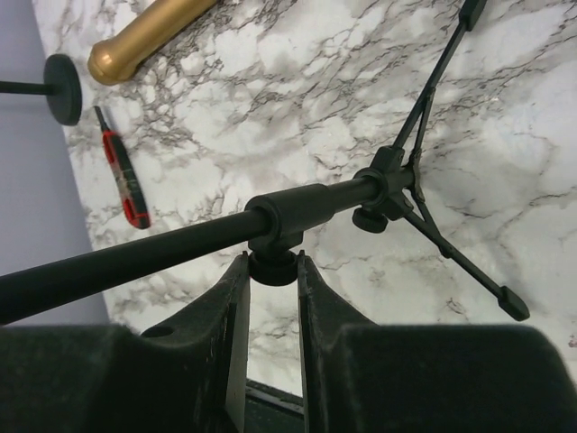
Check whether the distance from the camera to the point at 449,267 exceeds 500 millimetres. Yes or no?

No

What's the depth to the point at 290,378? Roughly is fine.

Approx. 379 millimetres

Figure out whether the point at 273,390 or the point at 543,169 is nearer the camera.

The point at 543,169

